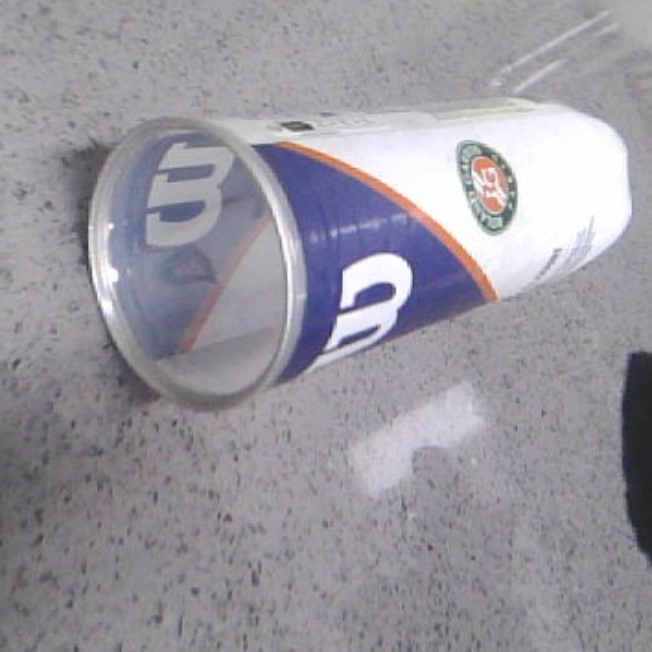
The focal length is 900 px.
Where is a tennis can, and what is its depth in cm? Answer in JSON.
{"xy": [245, 262], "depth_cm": 29.3}
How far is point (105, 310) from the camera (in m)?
0.251
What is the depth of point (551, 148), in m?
0.309
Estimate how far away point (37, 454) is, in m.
0.224
